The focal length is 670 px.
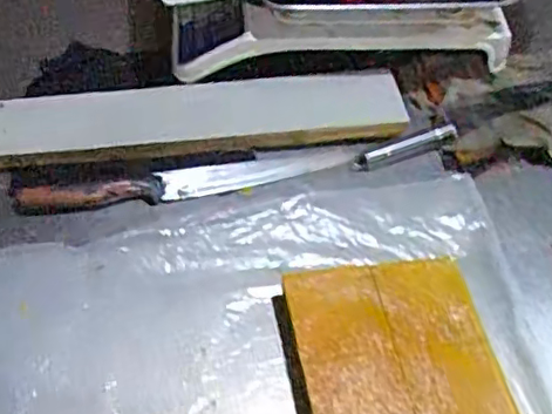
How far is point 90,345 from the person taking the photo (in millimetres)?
533

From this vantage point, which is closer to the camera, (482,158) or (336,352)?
(336,352)

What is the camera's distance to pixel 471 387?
1.718ft

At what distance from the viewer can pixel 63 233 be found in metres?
0.580

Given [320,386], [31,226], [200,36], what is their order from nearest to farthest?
[320,386]
[31,226]
[200,36]

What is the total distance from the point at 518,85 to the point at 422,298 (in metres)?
0.281

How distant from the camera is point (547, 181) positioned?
66.7 cm

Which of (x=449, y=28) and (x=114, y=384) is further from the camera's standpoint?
(x=449, y=28)

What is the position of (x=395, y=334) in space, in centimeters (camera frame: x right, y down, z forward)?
(9.1, 9.9, 54.2)

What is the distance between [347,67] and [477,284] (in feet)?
0.819

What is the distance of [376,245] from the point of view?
0.617 meters

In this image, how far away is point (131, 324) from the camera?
54.7 centimetres

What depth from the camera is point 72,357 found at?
52.7 cm

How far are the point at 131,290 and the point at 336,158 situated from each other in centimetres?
23.9

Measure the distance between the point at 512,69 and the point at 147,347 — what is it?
18.02 inches

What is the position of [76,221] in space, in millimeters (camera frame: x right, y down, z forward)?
(-181, 13, 589)

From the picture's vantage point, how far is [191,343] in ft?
1.786

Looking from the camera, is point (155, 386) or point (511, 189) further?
point (511, 189)

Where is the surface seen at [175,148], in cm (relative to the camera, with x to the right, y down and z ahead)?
(-9.8, -5.7, 63.7)

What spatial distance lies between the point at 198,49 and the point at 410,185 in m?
0.243

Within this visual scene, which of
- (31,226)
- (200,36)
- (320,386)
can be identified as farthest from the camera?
(200,36)

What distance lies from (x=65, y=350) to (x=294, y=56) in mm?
358

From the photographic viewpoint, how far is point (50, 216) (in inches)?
23.23
